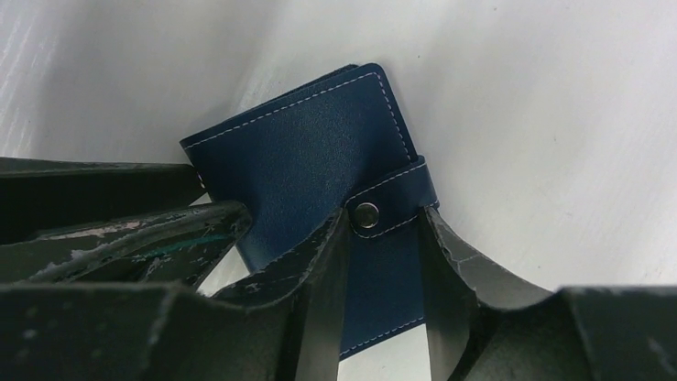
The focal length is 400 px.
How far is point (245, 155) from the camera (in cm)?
14.9
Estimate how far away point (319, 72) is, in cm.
15.3
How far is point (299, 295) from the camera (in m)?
0.070
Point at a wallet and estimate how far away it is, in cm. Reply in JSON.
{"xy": [314, 154], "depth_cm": 15.2}
